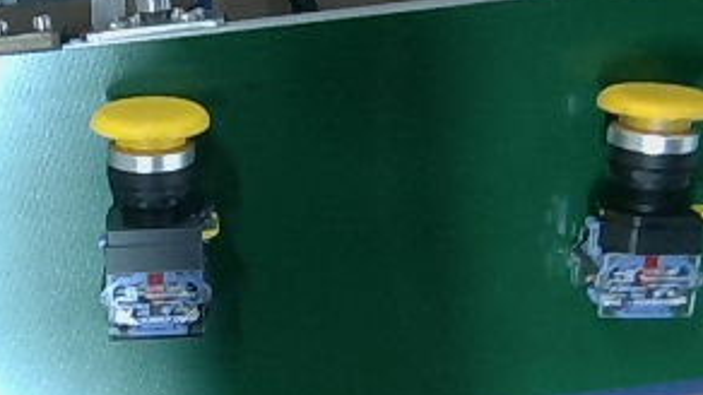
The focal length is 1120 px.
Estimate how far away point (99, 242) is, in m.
0.391
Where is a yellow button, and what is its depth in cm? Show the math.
Pixel: (155, 124)
Opposite edges: (90, 125), (208, 125)
Size in pixels = 208 − 90 = 118 px
True size ≈ 3.9 cm
Distance from the camera = focal length × true size ÷ size in pixels = 1120 × 3.9 ÷ 118 = 37.0 cm
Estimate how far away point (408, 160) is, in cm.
38.9
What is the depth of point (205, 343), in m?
0.402
